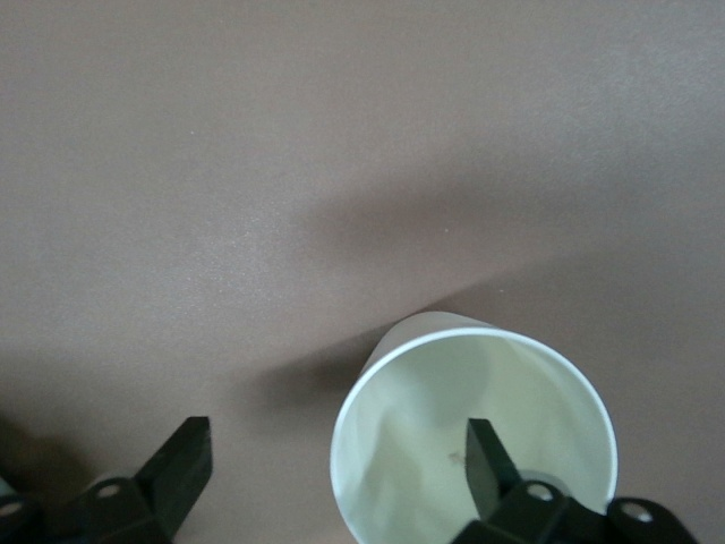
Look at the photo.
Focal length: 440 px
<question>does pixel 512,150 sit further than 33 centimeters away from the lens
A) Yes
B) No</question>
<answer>B</answer>
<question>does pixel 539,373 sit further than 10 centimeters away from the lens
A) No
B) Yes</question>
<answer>B</answer>
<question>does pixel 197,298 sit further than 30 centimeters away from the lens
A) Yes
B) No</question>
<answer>B</answer>
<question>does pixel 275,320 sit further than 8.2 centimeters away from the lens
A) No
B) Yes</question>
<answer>B</answer>
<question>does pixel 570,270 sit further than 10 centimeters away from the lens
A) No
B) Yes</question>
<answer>B</answer>
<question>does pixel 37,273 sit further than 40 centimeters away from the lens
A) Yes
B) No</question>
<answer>B</answer>
